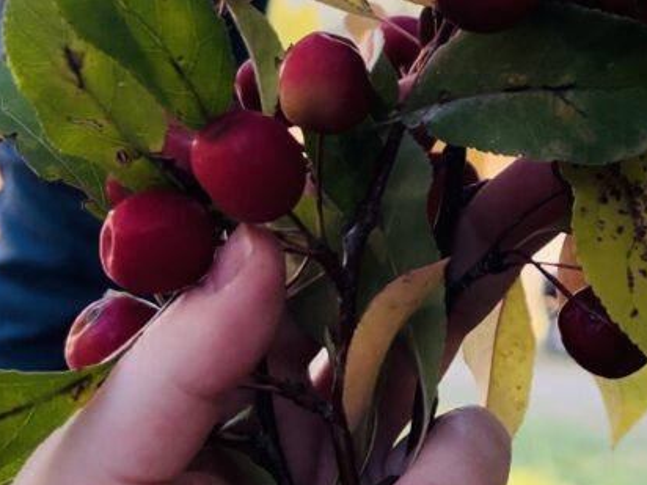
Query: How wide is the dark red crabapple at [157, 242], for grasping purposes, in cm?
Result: 2.2 cm
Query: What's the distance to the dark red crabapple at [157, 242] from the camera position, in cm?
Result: 34.2 cm
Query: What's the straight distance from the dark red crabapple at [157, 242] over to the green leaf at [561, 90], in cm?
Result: 8.2 cm
